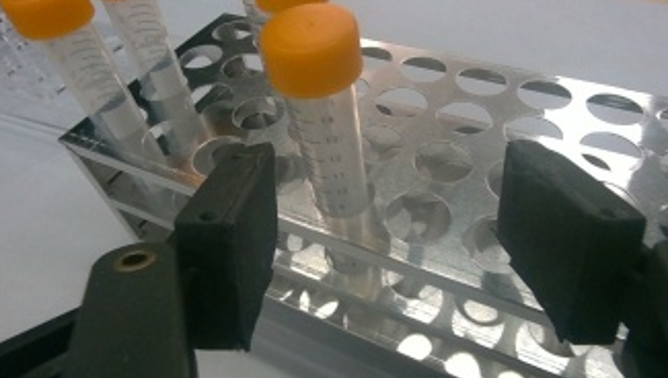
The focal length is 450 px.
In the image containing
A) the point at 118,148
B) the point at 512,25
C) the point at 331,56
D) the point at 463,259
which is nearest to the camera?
the point at 331,56

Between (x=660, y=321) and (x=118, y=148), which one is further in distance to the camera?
(x=118, y=148)

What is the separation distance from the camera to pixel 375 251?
0.398ft

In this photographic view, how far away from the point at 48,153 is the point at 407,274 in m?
0.26

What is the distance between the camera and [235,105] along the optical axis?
17.0 centimetres

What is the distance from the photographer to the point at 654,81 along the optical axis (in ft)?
0.88

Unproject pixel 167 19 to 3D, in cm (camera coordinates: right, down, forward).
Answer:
(-14.2, -14.5, 38.6)

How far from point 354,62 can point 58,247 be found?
0.20m

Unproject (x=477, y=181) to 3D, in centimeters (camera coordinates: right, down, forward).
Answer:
(4.3, -0.2, 13.2)

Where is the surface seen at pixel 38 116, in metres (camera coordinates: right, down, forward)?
(-0.191, -0.047, 0.297)

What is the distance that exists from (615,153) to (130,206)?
180 mm

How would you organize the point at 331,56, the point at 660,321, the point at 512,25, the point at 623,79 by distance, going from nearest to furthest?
the point at 660,321
the point at 331,56
the point at 623,79
the point at 512,25

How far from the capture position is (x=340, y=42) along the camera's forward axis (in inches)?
3.52

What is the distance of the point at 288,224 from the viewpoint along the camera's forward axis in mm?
134

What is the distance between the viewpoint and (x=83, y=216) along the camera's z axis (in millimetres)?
242

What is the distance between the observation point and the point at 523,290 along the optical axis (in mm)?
95

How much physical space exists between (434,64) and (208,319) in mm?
140

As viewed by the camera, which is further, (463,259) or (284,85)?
(463,259)

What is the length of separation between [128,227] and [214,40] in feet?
0.30

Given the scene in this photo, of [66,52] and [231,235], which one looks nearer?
[231,235]

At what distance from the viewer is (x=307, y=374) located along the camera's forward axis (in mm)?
177

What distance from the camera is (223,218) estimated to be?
74 millimetres

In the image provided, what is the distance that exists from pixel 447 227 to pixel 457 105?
0.201 ft
